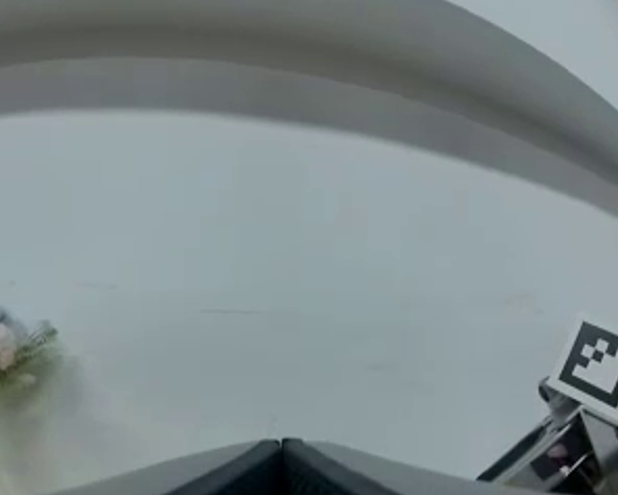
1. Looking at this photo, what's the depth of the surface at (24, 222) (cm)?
It's 32.6 centimetres away.
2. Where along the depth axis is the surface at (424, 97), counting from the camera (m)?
Close to 0.565 metres.
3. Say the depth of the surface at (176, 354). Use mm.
360 millimetres or so.
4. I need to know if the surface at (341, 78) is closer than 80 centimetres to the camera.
yes
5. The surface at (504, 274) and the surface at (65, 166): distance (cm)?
About 74.1 centimetres apart.
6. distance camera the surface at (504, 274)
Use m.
Depth: 0.553 metres.
